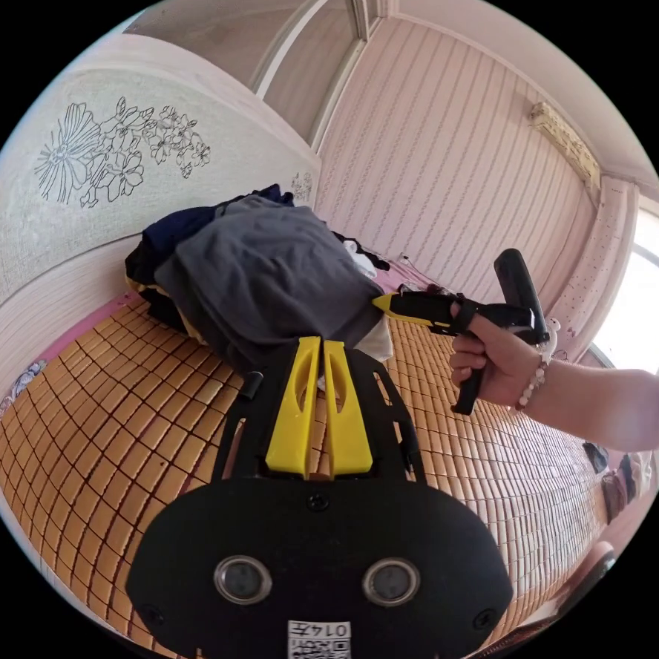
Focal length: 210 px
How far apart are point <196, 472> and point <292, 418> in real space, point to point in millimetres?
around 154 mm
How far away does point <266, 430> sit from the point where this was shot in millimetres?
around 67 mm
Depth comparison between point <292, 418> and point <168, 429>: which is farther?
point <168, 429>
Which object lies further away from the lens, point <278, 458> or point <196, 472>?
point <196, 472>
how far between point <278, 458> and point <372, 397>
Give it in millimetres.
around 44 mm
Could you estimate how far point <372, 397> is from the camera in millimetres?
around 83 mm
